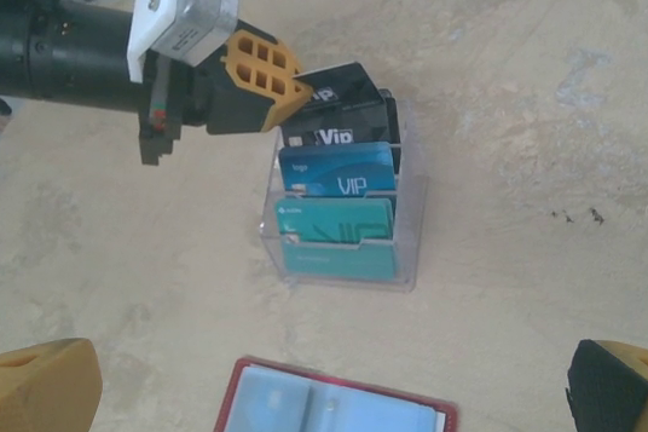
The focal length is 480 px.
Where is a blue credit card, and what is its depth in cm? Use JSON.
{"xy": [352, 170], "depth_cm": 33.3}
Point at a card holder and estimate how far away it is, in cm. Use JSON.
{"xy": [371, 263], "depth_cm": 32.8}
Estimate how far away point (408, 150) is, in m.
0.335
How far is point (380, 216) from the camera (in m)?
0.316
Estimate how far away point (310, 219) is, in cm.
34.0
